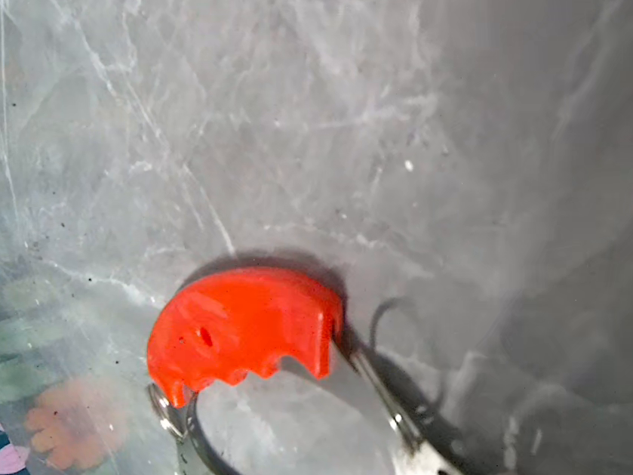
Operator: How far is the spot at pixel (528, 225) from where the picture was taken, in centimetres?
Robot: 7.2 cm
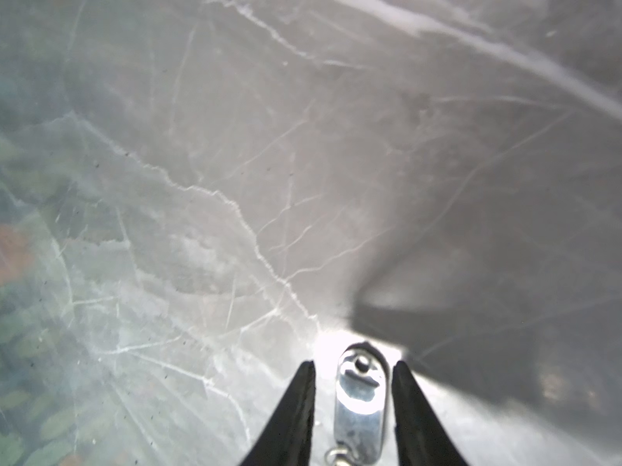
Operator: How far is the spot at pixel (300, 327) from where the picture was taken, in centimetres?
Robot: 12.3 cm
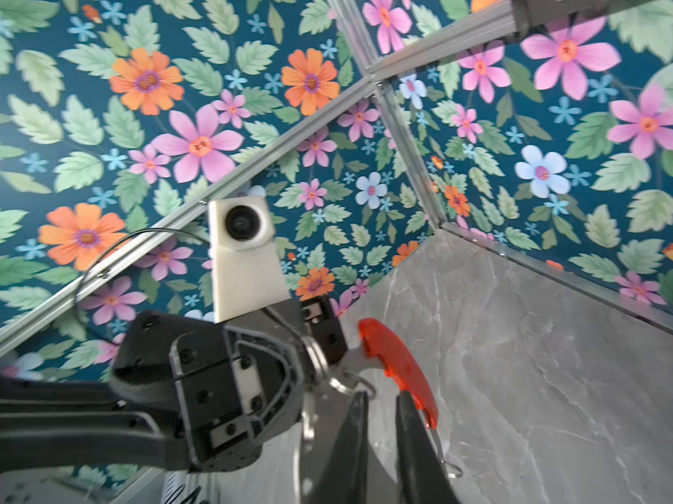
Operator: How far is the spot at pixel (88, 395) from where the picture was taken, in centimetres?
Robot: 26.2 cm
